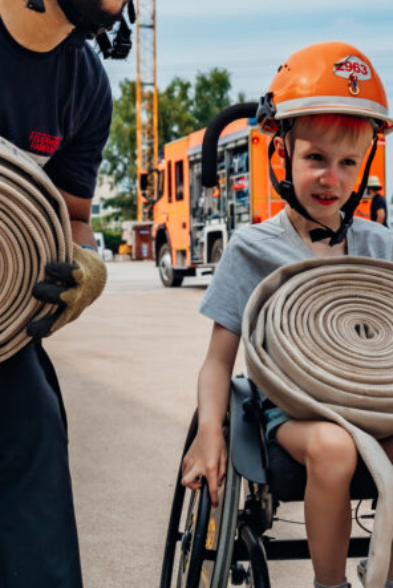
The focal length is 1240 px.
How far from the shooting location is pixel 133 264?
46095 mm

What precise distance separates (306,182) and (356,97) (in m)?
0.26

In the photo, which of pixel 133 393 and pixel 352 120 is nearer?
pixel 352 120

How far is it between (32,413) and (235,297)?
0.59m

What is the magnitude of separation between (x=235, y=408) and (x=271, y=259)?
44 cm

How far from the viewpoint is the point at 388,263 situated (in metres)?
2.98

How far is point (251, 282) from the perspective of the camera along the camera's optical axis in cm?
316

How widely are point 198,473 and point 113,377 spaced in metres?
6.49

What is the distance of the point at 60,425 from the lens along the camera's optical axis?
3041 millimetres

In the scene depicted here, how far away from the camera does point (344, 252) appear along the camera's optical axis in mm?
3315

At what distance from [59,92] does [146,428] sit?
14.0 ft

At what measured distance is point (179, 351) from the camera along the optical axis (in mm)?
11243

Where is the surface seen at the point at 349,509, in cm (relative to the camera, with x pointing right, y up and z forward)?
(34, -47, 271)

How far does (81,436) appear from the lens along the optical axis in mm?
6862

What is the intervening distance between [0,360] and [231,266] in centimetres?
69

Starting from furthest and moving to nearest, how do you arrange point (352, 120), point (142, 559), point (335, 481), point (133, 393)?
point (133, 393)
point (142, 559)
point (352, 120)
point (335, 481)

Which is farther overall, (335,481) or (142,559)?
(142,559)

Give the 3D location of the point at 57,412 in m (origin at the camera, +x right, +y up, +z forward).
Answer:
(-0.34, -0.29, 3.07)

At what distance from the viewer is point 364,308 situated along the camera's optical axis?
2.92 metres

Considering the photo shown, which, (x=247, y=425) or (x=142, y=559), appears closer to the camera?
(x=247, y=425)

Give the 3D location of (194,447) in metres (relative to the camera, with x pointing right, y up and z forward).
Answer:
(0.00, -0.36, 2.93)

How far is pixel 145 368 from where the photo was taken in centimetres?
989

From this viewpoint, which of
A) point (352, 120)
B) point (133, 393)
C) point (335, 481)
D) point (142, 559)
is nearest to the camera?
point (335, 481)
